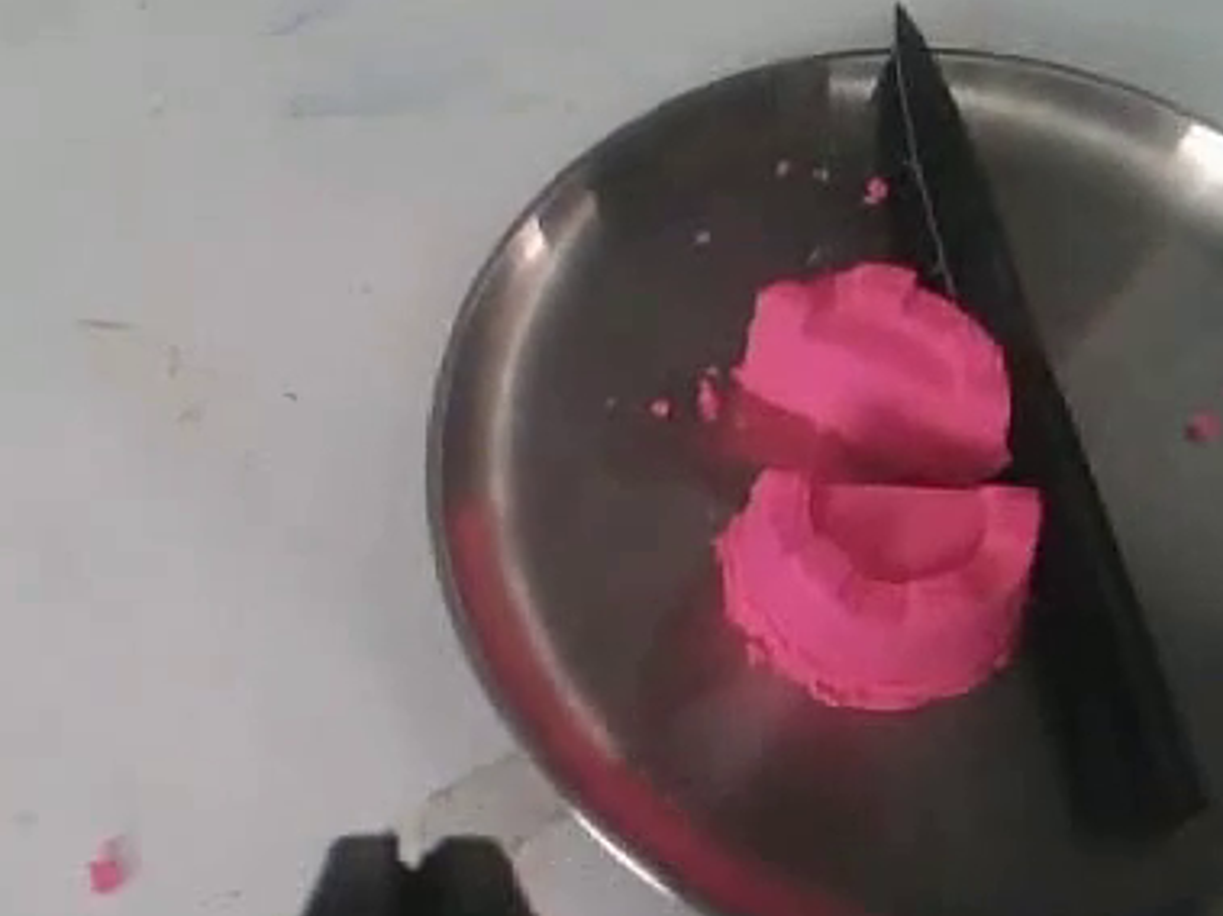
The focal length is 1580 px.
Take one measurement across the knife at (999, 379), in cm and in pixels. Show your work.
Actual size: about 22.2 cm
Edges: (891, 54), (1151, 834)
Size in pixels = sqrt((1151 - 891)^2 + (834 - 54)^2) = 822 px
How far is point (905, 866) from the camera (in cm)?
36.7
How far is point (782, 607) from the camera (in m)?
0.37
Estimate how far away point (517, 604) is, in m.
0.40
